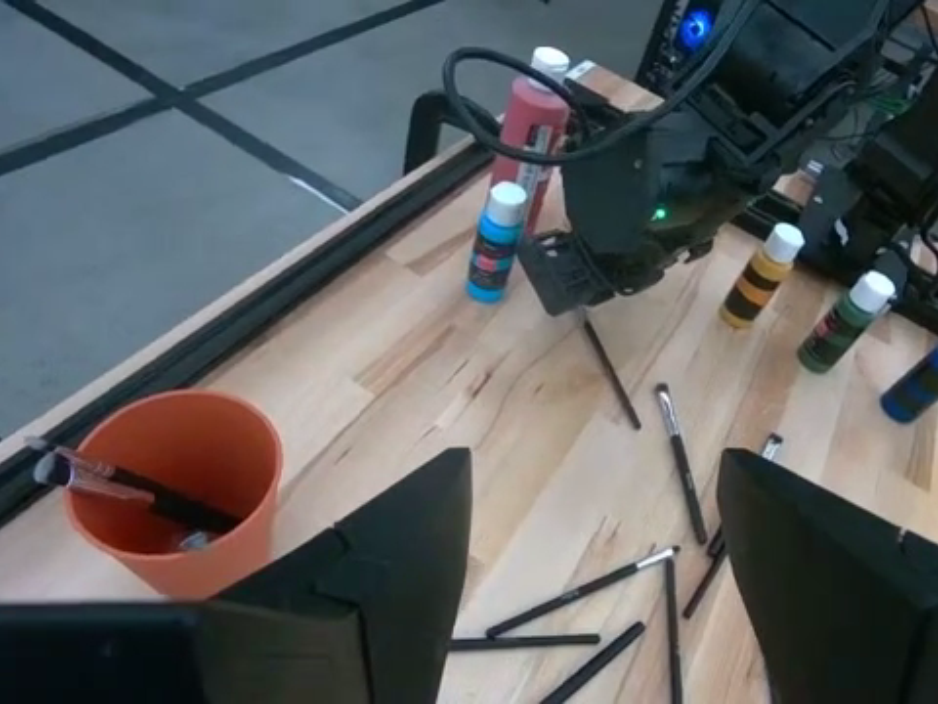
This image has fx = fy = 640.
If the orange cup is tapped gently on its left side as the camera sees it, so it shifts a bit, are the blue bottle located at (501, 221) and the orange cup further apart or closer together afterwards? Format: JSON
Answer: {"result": "closer together"}
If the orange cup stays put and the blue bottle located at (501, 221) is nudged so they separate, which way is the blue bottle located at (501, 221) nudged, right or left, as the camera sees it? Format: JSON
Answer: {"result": "right"}
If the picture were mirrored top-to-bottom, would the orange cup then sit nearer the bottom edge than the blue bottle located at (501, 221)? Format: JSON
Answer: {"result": "no"}
